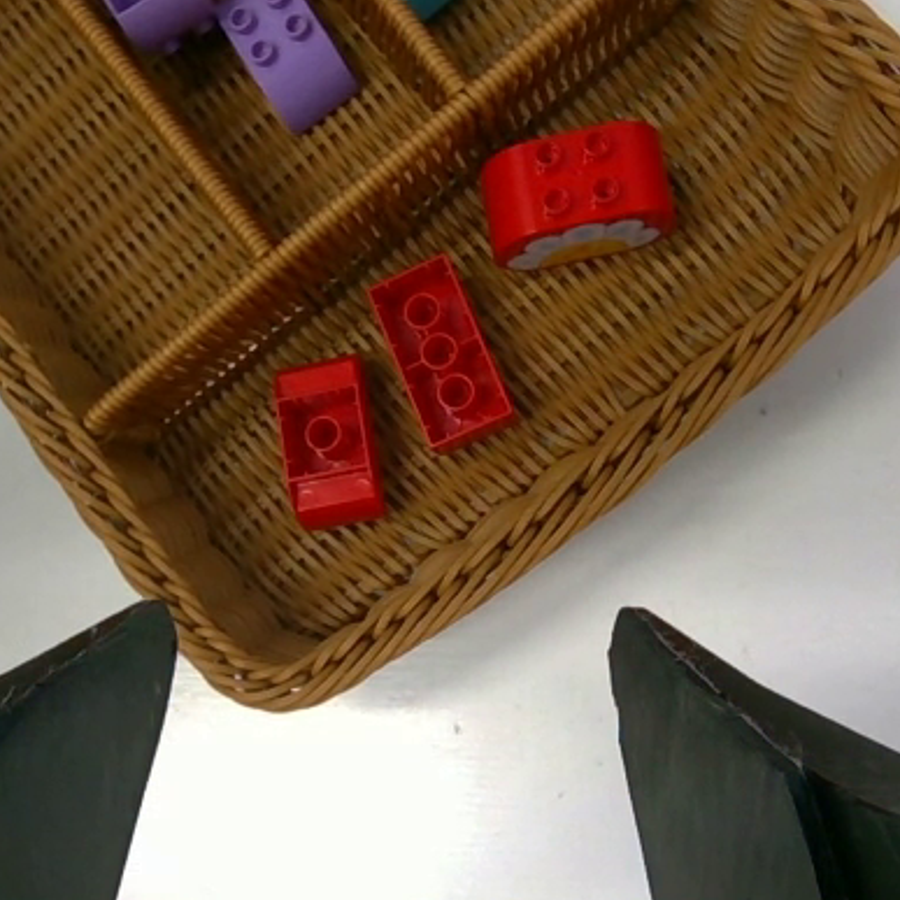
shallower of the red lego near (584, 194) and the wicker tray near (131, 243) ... The red lego.
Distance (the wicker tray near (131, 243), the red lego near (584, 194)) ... 18.6cm.
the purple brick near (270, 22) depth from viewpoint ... 34.0cm.
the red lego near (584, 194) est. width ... 6.1cm.
